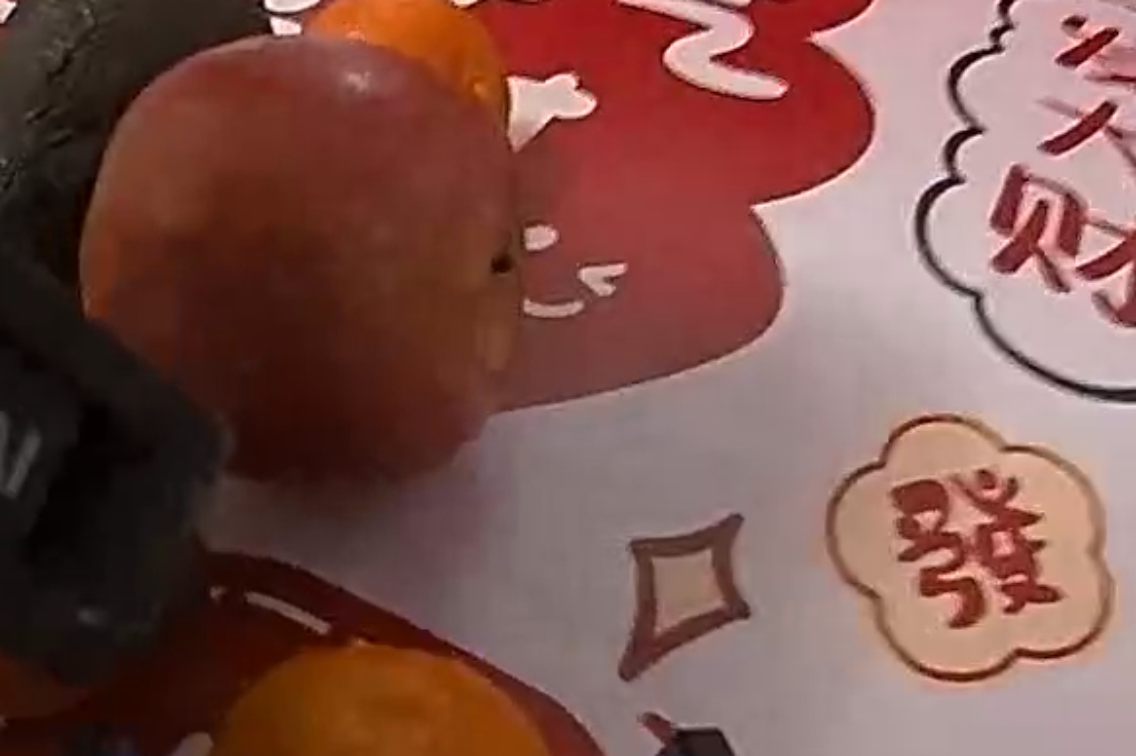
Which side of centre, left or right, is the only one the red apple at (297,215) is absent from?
right

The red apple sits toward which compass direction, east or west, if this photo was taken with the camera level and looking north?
west

